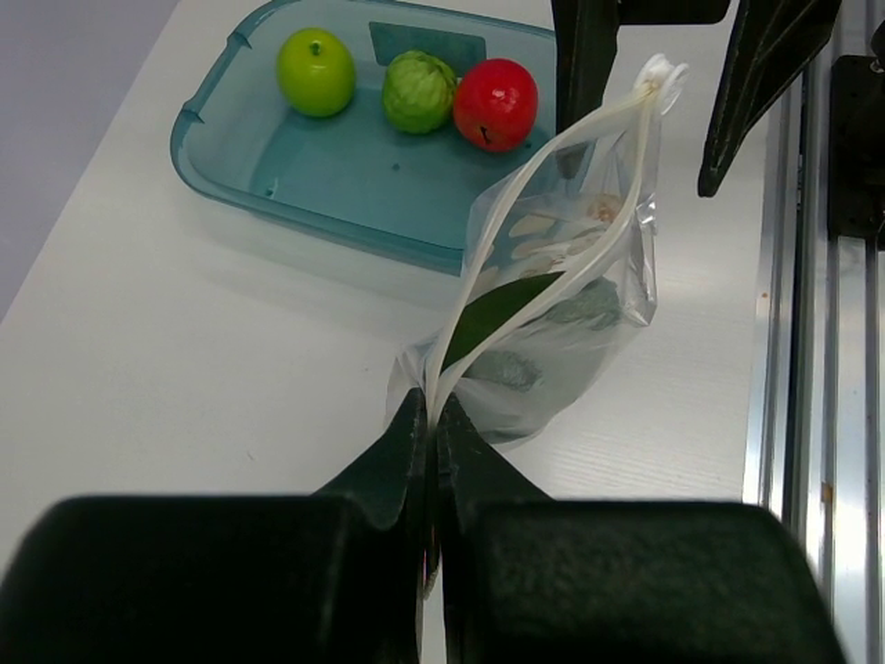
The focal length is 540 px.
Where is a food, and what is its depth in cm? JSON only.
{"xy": [419, 82], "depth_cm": 48.8}
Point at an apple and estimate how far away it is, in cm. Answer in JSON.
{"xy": [314, 65], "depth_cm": 51.7}
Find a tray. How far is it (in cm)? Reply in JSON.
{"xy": [379, 190], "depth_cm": 53.7}
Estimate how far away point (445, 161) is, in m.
0.538
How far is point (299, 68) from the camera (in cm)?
51.7
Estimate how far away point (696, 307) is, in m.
0.459
